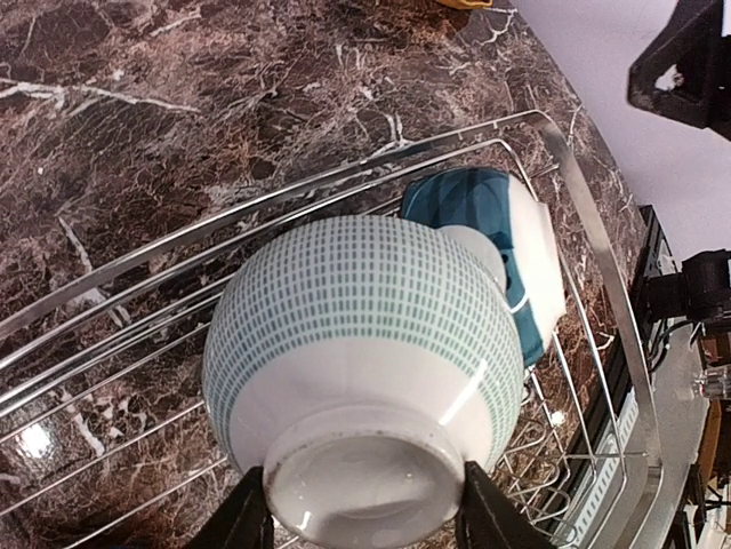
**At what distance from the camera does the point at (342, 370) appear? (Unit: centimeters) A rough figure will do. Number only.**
9

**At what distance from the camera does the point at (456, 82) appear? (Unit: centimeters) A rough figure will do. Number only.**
34

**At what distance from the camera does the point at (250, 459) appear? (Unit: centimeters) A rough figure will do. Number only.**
9

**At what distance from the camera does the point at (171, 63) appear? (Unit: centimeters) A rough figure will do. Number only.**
21

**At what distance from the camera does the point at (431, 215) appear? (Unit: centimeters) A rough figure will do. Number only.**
16

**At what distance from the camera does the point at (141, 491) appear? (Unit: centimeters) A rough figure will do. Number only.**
17

